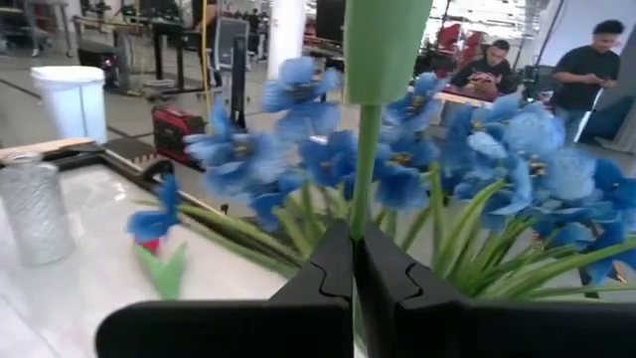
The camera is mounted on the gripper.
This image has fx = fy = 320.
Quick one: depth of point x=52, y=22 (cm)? The depth is 430.1cm.
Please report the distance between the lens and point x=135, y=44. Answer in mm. Estimated at 4333mm.
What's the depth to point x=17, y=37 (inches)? 168.0in from the camera.
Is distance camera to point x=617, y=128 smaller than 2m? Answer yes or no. No
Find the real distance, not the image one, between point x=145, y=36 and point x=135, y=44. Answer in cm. It comes to 22.4cm.
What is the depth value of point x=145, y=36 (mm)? It's roughly 4234mm from the lens.
